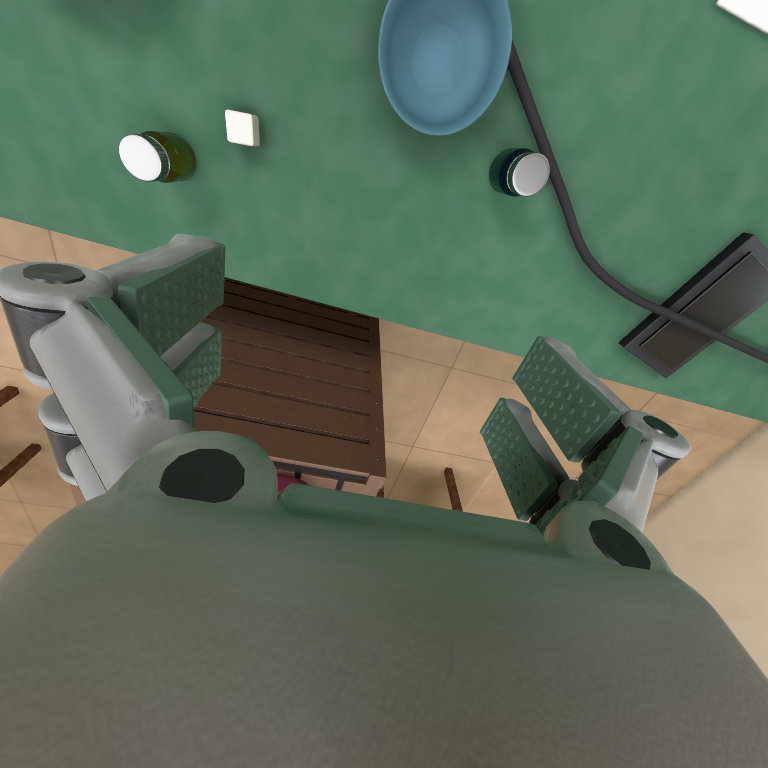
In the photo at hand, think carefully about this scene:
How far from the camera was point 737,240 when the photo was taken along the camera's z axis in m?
0.458

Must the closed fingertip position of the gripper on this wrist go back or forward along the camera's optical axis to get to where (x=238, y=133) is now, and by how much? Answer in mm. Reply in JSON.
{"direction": "forward", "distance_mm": 228}

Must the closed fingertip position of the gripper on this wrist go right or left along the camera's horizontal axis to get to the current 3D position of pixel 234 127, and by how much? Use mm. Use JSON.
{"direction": "left", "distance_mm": 155}

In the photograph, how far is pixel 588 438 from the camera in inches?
3.69

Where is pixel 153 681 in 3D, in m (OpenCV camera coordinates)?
(-0.015, 0.020, 0.022)

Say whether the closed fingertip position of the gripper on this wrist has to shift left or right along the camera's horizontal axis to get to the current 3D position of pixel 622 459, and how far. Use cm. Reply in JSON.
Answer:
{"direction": "right", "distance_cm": 5.3}

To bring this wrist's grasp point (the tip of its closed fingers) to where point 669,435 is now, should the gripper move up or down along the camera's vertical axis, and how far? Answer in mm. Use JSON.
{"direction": "down", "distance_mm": 24}

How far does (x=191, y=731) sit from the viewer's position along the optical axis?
0.021 metres

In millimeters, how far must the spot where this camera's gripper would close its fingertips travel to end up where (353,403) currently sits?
564

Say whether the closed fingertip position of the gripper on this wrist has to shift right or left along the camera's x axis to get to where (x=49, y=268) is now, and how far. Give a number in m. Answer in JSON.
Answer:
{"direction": "left", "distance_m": 0.059}

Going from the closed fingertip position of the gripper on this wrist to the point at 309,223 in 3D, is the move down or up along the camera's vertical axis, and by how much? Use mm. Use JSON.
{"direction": "up", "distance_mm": 198}

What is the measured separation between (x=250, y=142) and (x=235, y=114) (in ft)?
0.084

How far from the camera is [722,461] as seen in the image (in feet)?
6.061

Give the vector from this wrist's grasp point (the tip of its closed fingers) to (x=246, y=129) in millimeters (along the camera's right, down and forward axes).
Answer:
(-143, -260, 226)

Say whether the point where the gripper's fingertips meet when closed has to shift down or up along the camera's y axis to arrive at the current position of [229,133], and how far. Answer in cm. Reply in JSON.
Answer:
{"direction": "up", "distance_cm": 25.7}

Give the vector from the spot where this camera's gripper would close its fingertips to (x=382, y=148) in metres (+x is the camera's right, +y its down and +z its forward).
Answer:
(0.001, -0.265, 0.262)

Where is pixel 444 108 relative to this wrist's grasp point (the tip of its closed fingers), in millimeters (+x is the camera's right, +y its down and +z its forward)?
(69, -288, 233)

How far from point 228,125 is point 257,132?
0.101 ft

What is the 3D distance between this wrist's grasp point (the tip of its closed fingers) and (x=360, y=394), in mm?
594

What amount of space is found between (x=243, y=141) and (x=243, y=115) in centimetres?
2.3
